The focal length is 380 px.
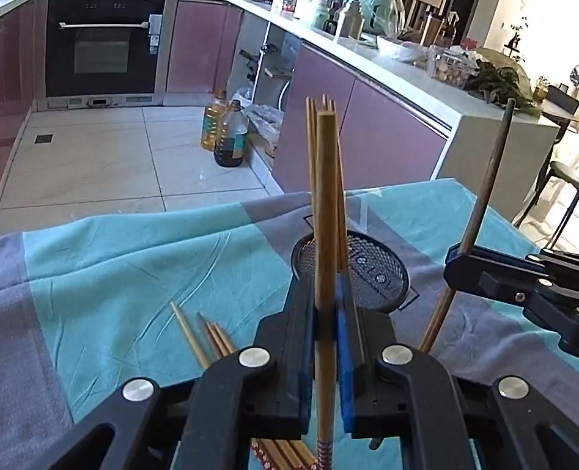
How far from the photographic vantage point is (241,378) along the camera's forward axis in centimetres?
7.4

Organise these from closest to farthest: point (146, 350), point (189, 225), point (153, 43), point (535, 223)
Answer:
1. point (146, 350)
2. point (189, 225)
3. point (153, 43)
4. point (535, 223)

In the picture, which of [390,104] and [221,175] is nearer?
[390,104]

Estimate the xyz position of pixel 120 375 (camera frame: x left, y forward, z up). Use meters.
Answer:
(0.128, 0.250, -0.108)

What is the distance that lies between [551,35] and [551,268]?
539.8cm

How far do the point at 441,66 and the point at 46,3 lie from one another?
2157mm

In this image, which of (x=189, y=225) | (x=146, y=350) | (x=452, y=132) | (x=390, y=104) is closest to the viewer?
(x=146, y=350)

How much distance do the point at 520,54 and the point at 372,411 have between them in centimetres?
535.2

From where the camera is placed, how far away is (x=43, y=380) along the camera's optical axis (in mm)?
223

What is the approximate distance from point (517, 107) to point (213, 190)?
52.13 inches

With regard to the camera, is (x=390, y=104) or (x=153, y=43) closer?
(x=390, y=104)

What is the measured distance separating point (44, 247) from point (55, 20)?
2.165 metres

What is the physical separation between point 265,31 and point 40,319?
176.8 cm

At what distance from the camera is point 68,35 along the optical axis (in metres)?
1.741

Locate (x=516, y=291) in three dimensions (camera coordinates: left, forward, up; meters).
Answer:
(-0.097, 0.140, -0.027)

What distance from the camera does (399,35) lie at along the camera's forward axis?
1.587 metres

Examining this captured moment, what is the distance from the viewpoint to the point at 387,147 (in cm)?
95.9

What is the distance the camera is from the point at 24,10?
4.570ft

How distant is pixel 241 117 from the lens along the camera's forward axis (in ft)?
5.916

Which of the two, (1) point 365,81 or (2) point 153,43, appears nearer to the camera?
(1) point 365,81

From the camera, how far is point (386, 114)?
0.940 metres

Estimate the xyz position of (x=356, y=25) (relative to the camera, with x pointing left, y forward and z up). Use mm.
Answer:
(-251, 1271, 806)

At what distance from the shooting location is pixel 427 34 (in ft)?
4.118
